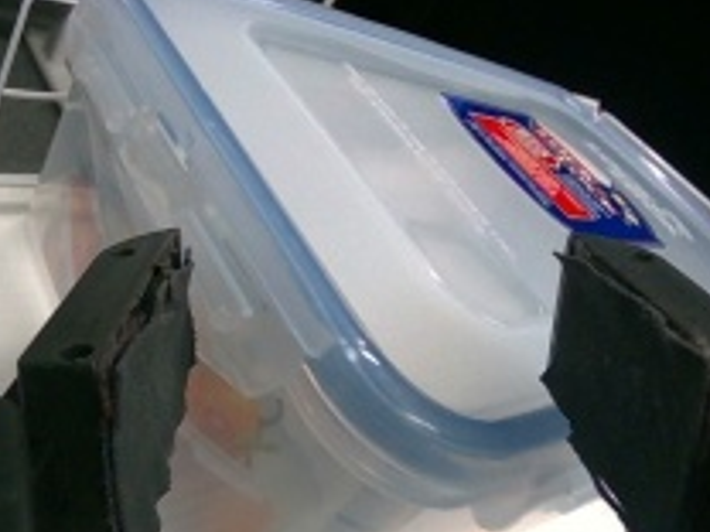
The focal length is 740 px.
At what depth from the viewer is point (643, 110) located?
120.7 centimetres

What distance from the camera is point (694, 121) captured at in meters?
1.162

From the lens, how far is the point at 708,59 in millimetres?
1147

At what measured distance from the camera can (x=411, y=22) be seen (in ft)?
4.732
